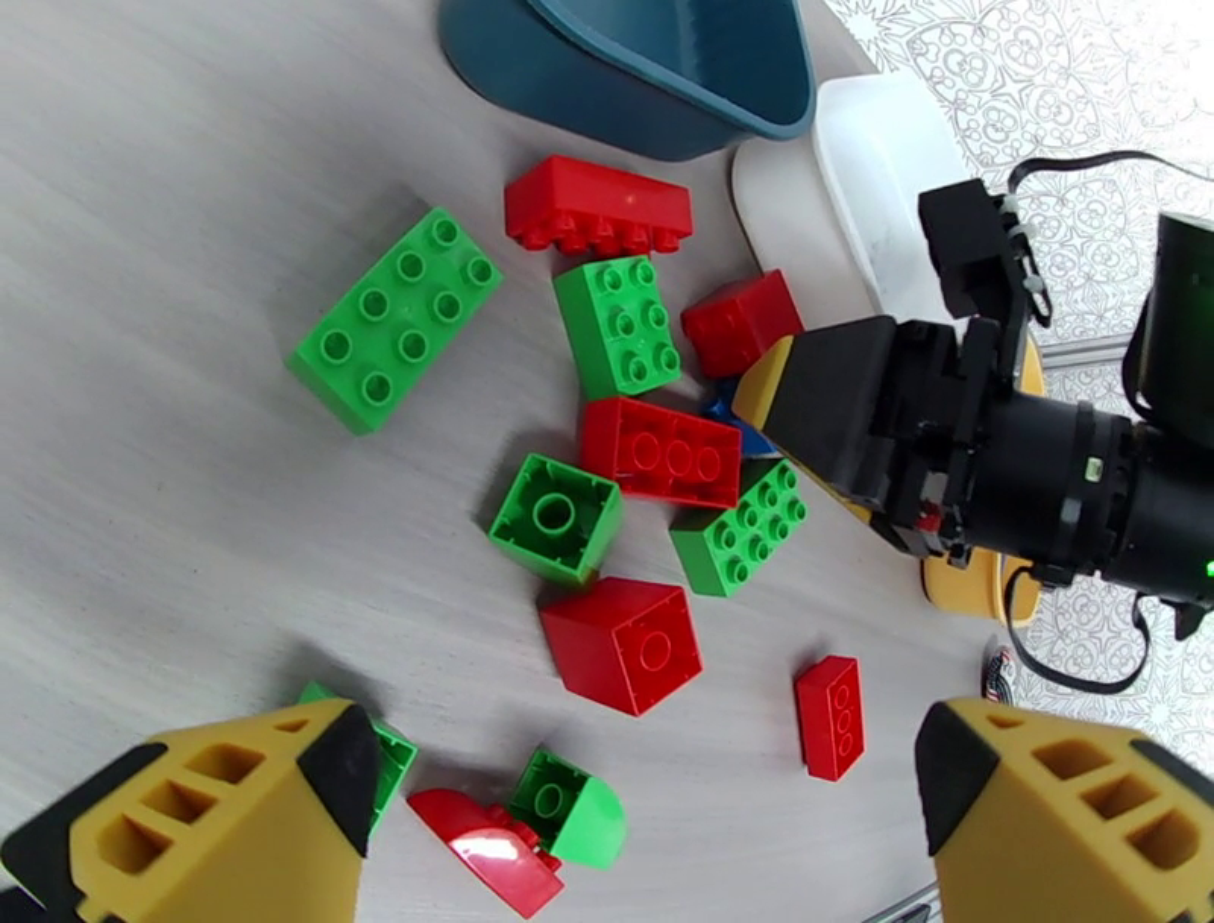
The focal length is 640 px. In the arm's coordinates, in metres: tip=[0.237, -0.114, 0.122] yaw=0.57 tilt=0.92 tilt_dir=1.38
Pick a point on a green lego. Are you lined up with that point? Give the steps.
Green lego: pixel (399, 318)
Spot straight below the gripper: (372, 646)
Error right in the image ≈ -0.003 m
Error up in the image ≈ 0.094 m
Image right, in the arm's axes = (cos(yaw), sin(yaw)) = (cos(0.57), sin(0.57)) = (0.842, 0.540)
Image up, in the arm's axes = (-sin(yaw), cos(yaw)) = (-0.540, 0.842)
Move = error right × image right + error up × image up = -0.003 × (0.842, 0.540) + 0.094 × (-0.540, 0.842) = (-0.053, 0.078) m
Goal = tip + move = (0.237, -0.114) + (-0.053, 0.078) = (0.184, -0.036) m
Length of the move = √((-0.053)² + 0.078²) = 0.094 m
Lined up (within 0.02 m)? 0.094 ≥ 0.02, so no
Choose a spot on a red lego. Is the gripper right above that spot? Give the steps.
Red lego: pixel (622, 642)
Spot straight below the gripper: (372, 646)
Error right in the image ≈ 0.068 m
Error up in the image ≈ 0.001 m
Image right, in the arm's axes = (cos(yaw), sin(yaw)) = (cos(0.57), sin(0.57)) = (0.842, 0.540)
Image up, in the arm's axes = (-sin(yaw), cos(yaw)) = (-0.540, 0.842)
Move = error right × image right + error up × image up = 0.068 × (0.842, 0.540) + 0.001 × (-0.540, 0.842) = (0.057, 0.038) m
Goal = tip + move = (0.237, -0.114) + (0.057, 0.038) = (0.294, -0.076) m
Length of the move = √(0.057² + 0.038²) = 0.069 m
Lined up (within 0.02 m)? 0.069 ≥ 0.02, so no
